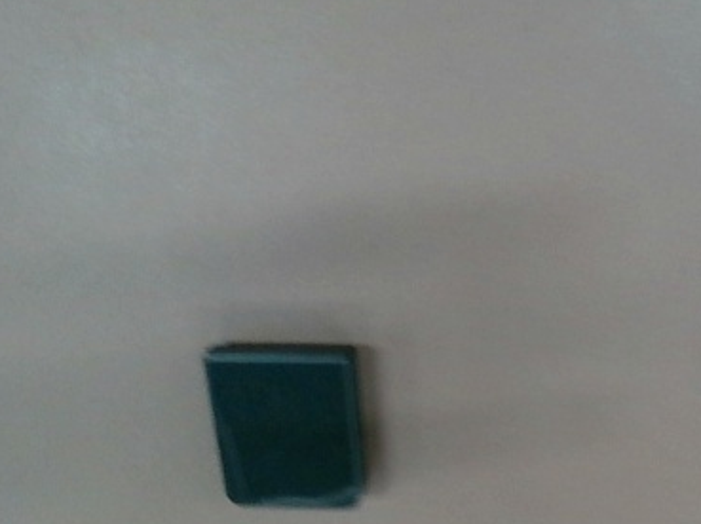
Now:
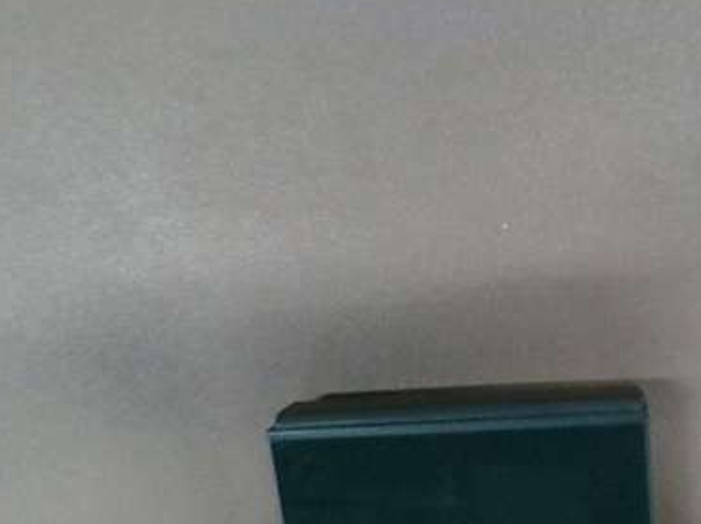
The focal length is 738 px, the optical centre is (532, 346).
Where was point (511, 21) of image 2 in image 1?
[298, 197]
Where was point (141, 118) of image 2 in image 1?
[148, 220]
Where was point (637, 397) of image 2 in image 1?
[339, 348]
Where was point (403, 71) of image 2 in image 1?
[256, 212]
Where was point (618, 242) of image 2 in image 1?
[342, 285]
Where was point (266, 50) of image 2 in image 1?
[200, 199]
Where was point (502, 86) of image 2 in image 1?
[295, 221]
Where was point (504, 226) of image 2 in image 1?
[297, 276]
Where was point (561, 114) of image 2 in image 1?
[318, 234]
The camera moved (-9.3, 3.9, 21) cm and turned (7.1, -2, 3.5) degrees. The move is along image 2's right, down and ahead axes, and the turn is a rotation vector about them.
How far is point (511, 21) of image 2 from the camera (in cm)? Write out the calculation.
In image 1: (298, 197)
Lens distortion: small
Without the rotation = (298, 197) rotated by (-7.1, 2, -3.5) degrees = (324, 305)
Parallax in y = 305 - 21 = 284 px
Pixels from centre = 305 - 346 = -41 px
Depth = (focal length * move down - pixels from centre * move ahead) / parallax = (738 * 3.9 - (-41) * 21) / 284 = (2878.2 - (-861)) / 284 = 3739.2 / 284 = 13.2 cm
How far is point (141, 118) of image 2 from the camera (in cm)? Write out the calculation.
In image 1: (148, 220)
Lens distortion: small
Without the rotation = (148, 220) rotated by (-7.1, 2, -3.5) degrees = (180, 336)
Parallax in y = 336 - 118 = 218 px
Pixels from centre = 336 - 346 = -10 px
Depth = (focal length * move down - pixels from centre * move ahead) / parallax = (738 * 3.9 - (-10) * 21) / 218 = (2878.2 - (-210)) / 218 = 3088.2 / 218 = 14.2 cm
